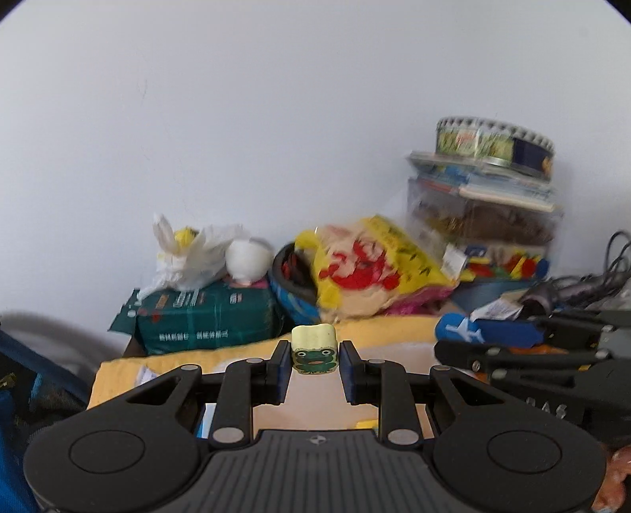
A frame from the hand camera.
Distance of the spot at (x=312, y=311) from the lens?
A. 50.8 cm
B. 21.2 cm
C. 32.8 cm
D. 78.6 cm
A
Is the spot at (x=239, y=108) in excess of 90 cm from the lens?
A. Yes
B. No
B
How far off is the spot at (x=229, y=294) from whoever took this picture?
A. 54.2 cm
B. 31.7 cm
A
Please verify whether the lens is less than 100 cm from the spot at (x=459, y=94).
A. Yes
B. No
A
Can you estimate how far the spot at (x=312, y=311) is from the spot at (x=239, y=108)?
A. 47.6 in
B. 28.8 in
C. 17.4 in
C
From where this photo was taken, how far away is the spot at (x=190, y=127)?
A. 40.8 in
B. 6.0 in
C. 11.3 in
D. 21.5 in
D
